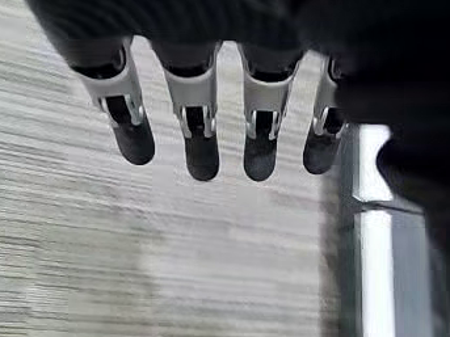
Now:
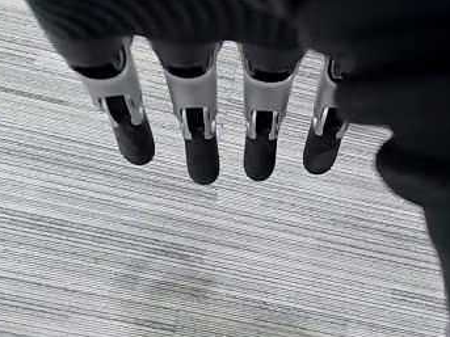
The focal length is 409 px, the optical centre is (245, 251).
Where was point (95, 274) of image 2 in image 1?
out of view
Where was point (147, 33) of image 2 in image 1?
on the gripper
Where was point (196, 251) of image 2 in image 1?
[58, 157]
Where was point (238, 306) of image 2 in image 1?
[113, 216]
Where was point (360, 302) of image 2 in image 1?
[242, 206]
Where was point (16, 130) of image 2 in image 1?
out of view
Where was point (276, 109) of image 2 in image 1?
on the gripper
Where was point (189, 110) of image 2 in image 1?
on the gripper
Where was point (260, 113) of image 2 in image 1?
on the gripper
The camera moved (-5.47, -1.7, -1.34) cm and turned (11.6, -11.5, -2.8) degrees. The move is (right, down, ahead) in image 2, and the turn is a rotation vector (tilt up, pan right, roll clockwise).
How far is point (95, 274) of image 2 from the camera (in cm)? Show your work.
In image 1: out of view, so can't triangulate
Estimated depth ≈ 58.1 cm
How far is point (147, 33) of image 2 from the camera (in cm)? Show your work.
In image 1: it moves with the camera, so can't triangulate
Estimated depth ≈ 8.1 cm
